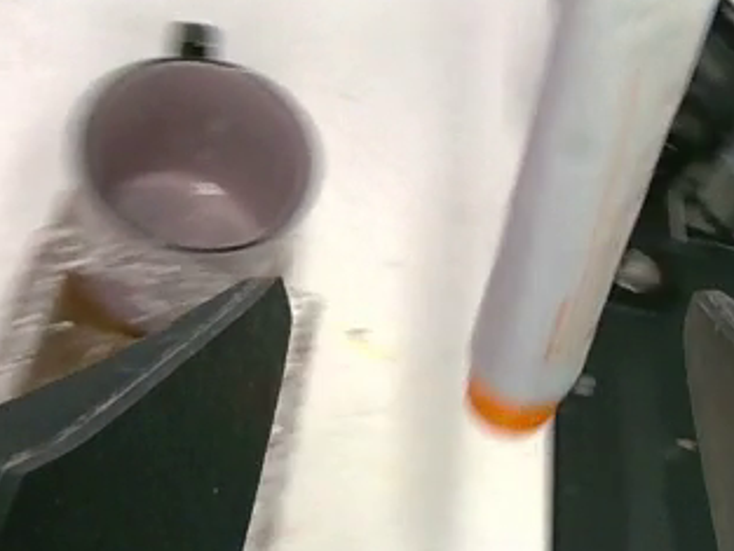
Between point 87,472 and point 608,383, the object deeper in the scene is point 608,383.
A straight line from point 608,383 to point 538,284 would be 0.319 m long.
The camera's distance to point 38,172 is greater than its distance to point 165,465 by 0.354 m.
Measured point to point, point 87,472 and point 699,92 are 0.432 m apart.
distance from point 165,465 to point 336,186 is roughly 0.405 m
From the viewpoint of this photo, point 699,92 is 0.456 m away.
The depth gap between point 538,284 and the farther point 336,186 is 0.305 m.
